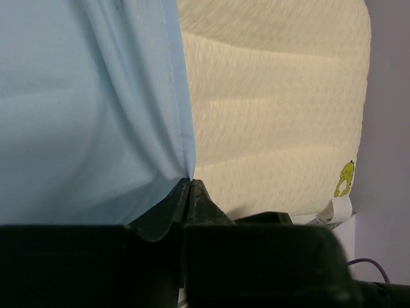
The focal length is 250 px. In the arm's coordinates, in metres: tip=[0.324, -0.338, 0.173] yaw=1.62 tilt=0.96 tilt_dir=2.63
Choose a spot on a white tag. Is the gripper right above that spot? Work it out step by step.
White tag: pixel (337, 208)
Going straight down, the gripper lands at: (142, 169)
Error right in the picture ≈ 0.301 m
Error up in the picture ≈ -0.087 m
Picture right, in the arm's axes = (cos(yaw), sin(yaw)) = (cos(1.62), sin(1.62)) = (-0.049, 0.999)
Picture up, in the arm's axes = (-sin(yaw), cos(yaw)) = (-0.999, -0.049)
Move = error right · picture right + error up · picture up = 0.301 · (-0.049, 0.999) + (-0.087) · (-0.999, -0.049) = (0.072, 0.305) m
New position = tip + move = (0.324, -0.338) + (0.072, 0.305) = (0.396, -0.033) m
Distance to move = √(0.072² + 0.305²) = 0.313 m
Lined up (within 0.02 m)? 0.313 ≥ 0.02, so no
